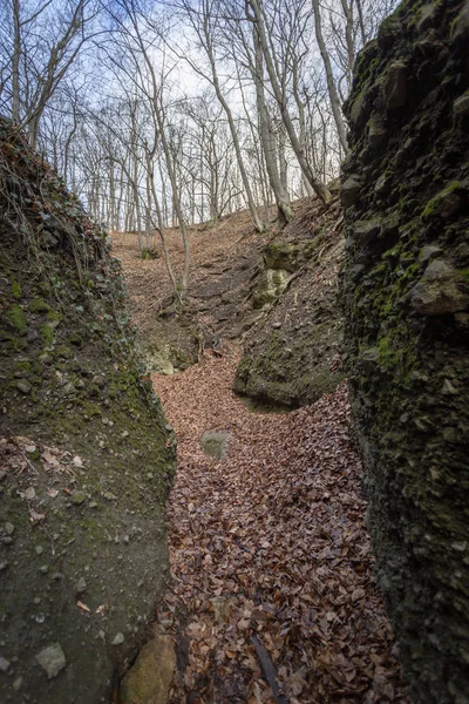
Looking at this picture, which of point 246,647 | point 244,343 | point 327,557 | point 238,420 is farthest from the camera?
point 244,343

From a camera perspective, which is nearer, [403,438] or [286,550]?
[403,438]

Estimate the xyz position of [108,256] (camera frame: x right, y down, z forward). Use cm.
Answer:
(-223, -169, 591)

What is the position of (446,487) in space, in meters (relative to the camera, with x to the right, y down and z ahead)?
(1.34, 0.86, 2.12)

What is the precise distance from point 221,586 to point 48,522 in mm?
1977

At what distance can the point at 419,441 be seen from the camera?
7.95ft

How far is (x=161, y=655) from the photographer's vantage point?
2.88 m

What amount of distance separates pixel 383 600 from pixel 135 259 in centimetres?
2348

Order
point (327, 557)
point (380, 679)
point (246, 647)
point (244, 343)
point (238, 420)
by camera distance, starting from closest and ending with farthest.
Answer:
1. point (380, 679)
2. point (246, 647)
3. point (327, 557)
4. point (238, 420)
5. point (244, 343)

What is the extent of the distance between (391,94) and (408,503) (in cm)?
353

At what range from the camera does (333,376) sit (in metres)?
7.08

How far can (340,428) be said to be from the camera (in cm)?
547

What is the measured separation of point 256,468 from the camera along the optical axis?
236 inches

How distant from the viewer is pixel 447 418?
2211 mm

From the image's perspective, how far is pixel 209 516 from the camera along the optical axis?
478cm

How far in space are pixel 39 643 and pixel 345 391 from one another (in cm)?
552

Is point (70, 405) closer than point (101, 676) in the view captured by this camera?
No

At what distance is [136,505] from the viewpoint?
3.93m

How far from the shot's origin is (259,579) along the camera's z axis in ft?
12.2

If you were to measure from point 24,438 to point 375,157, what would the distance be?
4743 mm

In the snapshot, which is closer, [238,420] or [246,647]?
[246,647]

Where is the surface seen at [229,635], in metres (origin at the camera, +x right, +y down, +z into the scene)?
(-0.05, 2.72, 3.21)

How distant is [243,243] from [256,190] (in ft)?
65.9
